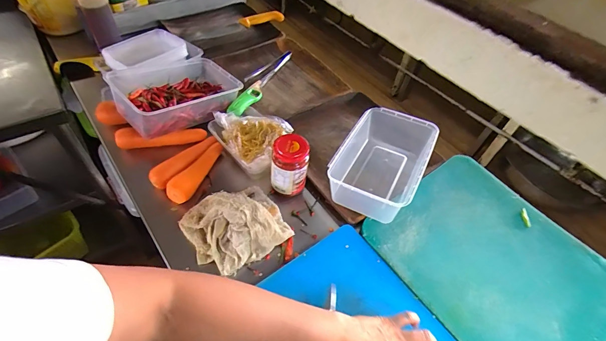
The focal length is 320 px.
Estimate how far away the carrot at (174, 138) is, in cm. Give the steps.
Opposite edges: (114, 136), (207, 136)
True size ≈ 20.2 cm
Apparent size = 207 - 114 = 93 px
Distance = focal length · true size / apparent size = 320 · 20.2 / 93 = 69.5 cm
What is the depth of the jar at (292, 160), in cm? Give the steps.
Opposite edges: (292, 133), (287, 195)
True size ≈ 12.2 cm
Apparent size = √((292 - 287)² + (195 - 133)²) = 62 px
Distance = focal length · true size / apparent size = 320 · 12.2 / 62 = 63.0 cm
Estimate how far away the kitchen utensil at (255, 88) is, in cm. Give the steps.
Opposite edges: (288, 51), (240, 116)
True size ≈ 21.1 cm
Apparent size = √((288 - 240)² + (116 - 51)²) = 81 px
Distance = focal length · true size / apparent size = 320 · 21.1 / 81 = 83.4 cm
